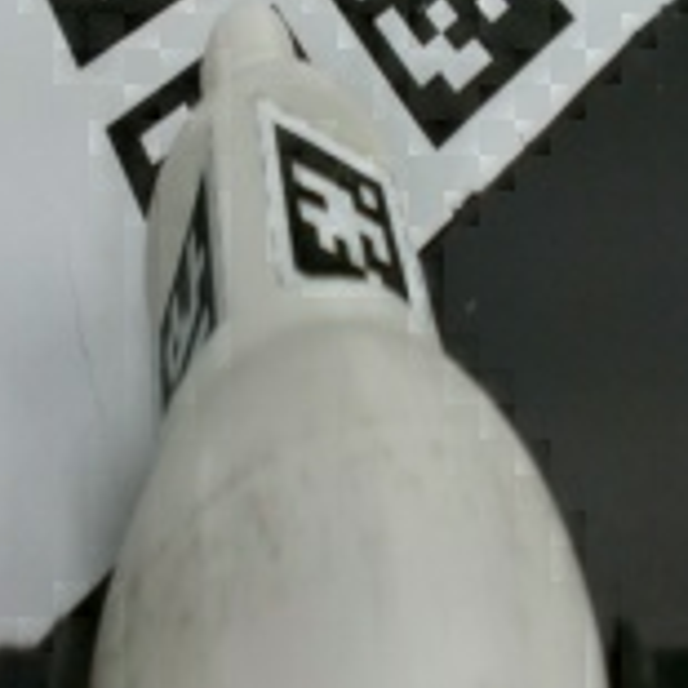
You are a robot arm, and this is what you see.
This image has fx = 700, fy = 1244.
Q1. How far into the scene is the point at <650, 139>, counting from the camera? Give it in mm.
A1. 172

Q2. How far into the scene is the point at <459, 685>, counting from the camera? Give it in mm.
A2. 64

Q3. I'm trying to tell which is farther from the camera, the point at <104, 521> or the point at <42, 99>.
A3. point at <42, 99>

Q4. Give me the depth of the point at <468, 86>. Give it in mm.
A4. 175

Q5. Tell me the depth offset from the point at <375, 619> to the point at <59, 206>. Give it in mm.
A5. 88

Q6. How distant is the point at <459, 685> from the point at <42, 99>? Give it in mm.
A6. 140

